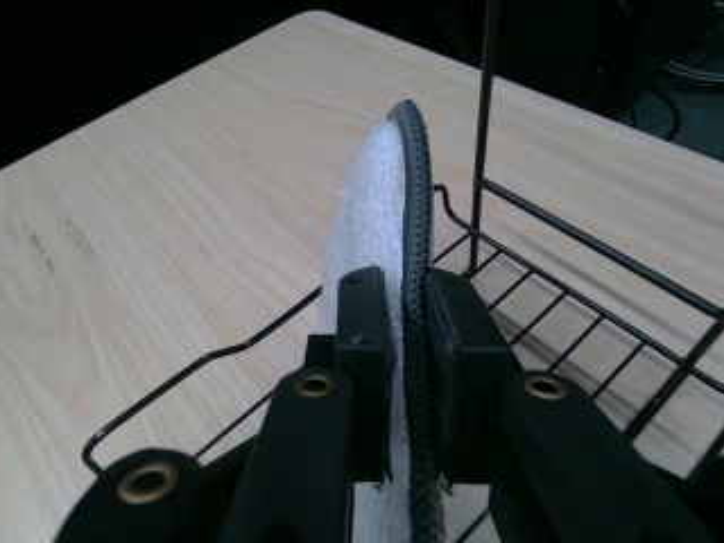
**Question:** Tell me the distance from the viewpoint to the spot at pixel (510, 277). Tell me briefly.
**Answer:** Estimated at 10.3 inches.

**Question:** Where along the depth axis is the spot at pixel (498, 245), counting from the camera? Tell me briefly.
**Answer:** About 9.1 inches.

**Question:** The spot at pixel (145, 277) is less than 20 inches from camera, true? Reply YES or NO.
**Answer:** YES

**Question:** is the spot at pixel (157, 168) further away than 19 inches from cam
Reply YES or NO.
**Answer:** NO

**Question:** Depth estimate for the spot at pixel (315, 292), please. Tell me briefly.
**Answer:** Estimated at 10.8 inches.

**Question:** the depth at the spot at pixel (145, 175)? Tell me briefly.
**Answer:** 14.5 inches, roughly.

